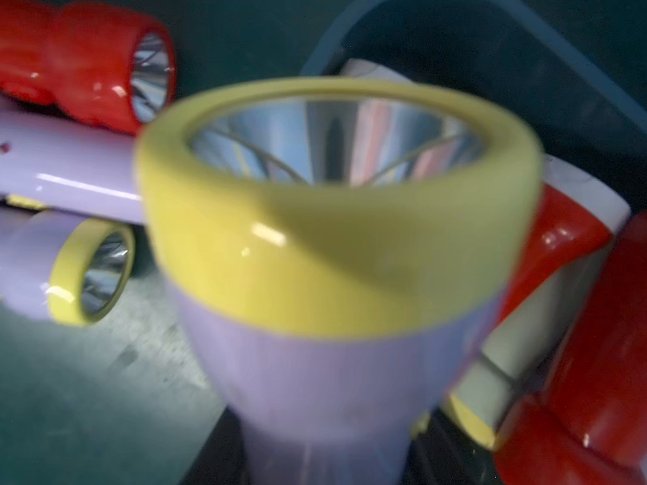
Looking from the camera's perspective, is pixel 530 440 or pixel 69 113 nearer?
pixel 69 113

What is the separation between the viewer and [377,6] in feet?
0.338

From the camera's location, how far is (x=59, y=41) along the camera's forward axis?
0.366ft

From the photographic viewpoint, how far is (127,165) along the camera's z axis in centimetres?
12.9

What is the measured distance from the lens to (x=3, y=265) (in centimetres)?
12.7

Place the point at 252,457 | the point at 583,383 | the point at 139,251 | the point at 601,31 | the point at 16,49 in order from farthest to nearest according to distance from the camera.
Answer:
the point at 601,31
the point at 139,251
the point at 583,383
the point at 16,49
the point at 252,457

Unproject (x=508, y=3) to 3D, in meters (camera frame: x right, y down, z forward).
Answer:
(0.072, -0.087, 0.119)

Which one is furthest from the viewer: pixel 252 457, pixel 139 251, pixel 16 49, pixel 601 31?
pixel 601 31

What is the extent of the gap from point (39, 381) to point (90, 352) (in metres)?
0.032

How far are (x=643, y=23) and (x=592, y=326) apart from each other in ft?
0.630

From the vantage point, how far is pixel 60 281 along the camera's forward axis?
0.407 feet

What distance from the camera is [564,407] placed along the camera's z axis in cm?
14.0

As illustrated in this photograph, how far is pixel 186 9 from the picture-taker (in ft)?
0.492

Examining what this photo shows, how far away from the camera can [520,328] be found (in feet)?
0.531

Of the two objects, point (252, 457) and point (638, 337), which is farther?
point (638, 337)

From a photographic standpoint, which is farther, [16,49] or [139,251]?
[139,251]

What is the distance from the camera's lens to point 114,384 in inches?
7.14

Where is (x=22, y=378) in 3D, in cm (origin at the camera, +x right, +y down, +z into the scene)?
(-16.7, 7.0, 17.2)

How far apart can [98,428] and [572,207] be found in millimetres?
269

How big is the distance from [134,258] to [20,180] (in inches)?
2.33

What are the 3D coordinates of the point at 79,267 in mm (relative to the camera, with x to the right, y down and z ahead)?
(-100, 9, 125)

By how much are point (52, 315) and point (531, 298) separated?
21.8cm

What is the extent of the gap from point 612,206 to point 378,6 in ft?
0.406
